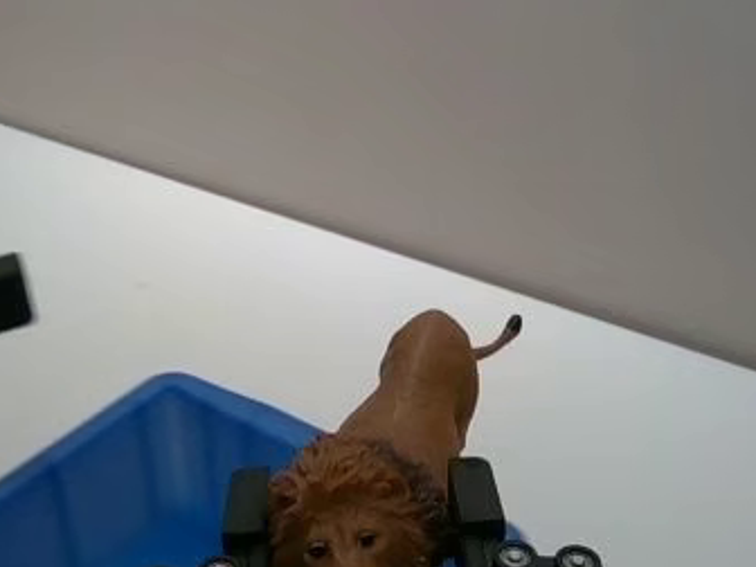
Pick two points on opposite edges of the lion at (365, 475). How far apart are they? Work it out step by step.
True span: about 2.7 cm
Edges: (299, 454), (447, 501)
Span in pixels = sqrt((447 - 299)^2 + (501 - 454)^2) = 155 px
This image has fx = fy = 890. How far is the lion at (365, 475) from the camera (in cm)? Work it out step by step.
Distance from the camera = focal length * true span / span in pixels = 890 * 2.7 / 155 = 15.5 cm
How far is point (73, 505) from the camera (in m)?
0.354
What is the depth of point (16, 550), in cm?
33.4
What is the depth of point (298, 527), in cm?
15.0
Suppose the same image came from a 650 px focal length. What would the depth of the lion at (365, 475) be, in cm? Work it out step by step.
Distance from the camera = focal length * true span / span in pixels = 650 * 2.7 / 155 = 11.3 cm
